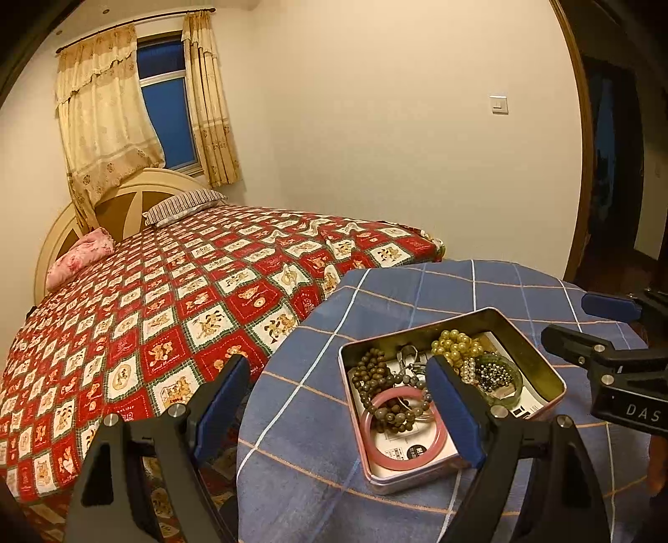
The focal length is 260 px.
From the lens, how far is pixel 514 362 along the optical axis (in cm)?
24.0

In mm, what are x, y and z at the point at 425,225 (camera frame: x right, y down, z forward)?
(545, -380, 1479)

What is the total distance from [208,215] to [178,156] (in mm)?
911

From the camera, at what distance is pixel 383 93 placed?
1.197 meters

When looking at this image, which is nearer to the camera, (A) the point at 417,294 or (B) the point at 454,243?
(A) the point at 417,294

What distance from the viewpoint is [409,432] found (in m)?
0.206

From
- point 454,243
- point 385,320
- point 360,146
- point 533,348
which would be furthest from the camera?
point 360,146

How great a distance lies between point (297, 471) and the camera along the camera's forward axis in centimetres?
17.8

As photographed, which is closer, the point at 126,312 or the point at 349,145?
the point at 126,312

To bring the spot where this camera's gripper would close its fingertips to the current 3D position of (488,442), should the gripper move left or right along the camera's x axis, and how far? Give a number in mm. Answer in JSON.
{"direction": "right", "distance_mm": 48}

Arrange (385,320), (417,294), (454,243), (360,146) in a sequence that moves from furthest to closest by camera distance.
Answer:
(360,146), (454,243), (417,294), (385,320)

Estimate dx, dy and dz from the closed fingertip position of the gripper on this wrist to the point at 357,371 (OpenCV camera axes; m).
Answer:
(0.023, 0.055, 0.136)

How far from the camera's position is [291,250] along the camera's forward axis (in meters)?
0.587

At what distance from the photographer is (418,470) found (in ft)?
0.449

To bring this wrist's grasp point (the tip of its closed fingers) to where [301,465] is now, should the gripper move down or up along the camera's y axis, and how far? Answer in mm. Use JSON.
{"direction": "down", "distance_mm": 120}

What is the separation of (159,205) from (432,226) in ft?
6.009

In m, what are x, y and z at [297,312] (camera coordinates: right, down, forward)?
(-0.062, 0.040, 0.408)

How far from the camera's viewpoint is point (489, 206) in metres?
1.130

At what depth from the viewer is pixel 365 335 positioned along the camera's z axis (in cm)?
33.0

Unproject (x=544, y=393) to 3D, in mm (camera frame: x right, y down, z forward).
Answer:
(216, 109, 183)

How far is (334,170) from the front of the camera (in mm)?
1782

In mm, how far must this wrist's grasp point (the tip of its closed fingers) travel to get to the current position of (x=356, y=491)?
137

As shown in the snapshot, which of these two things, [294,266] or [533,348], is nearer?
[533,348]

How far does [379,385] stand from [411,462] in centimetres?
8.3

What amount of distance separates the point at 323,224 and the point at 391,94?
42.41 inches

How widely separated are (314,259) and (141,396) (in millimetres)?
410

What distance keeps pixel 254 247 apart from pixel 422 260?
1.503 feet
